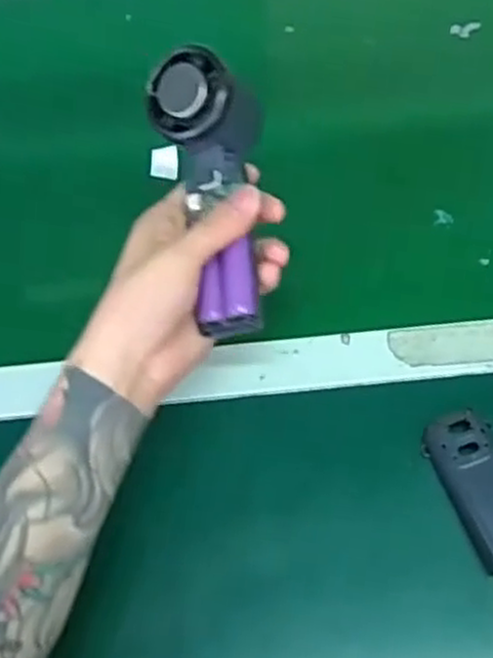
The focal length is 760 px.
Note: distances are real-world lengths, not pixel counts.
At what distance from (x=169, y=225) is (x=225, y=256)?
0.128 feet

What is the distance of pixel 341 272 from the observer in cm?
69.1

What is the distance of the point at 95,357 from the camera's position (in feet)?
1.434

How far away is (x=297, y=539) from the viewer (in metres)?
0.479

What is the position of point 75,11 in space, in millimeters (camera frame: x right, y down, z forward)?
(-157, -298, 796)

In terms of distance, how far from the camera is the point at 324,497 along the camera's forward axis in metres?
0.484

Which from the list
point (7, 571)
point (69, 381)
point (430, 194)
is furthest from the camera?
point (430, 194)

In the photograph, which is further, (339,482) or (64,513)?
(339,482)

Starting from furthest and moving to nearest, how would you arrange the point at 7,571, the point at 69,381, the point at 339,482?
the point at 339,482 → the point at 69,381 → the point at 7,571

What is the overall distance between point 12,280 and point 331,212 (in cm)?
35.1

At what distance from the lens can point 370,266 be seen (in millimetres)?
685

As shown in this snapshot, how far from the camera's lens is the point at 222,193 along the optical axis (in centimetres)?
47.6

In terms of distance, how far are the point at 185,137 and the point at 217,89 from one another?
0.035m

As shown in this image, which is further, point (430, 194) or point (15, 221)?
point (15, 221)

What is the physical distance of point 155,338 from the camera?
448 millimetres

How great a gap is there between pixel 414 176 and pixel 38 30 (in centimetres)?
39.1

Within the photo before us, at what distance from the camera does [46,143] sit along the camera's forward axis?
828 mm

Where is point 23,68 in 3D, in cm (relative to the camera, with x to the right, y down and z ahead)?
(-20.9, -24.5, 80.3)

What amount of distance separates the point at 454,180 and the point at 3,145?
1.463 feet

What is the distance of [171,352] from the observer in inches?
18.07

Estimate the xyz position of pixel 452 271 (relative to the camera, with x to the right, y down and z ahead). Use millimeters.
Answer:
(182, -49, 662)

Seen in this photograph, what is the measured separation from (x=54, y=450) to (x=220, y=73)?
9.16 inches

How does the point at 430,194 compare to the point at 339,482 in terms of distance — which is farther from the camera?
the point at 430,194
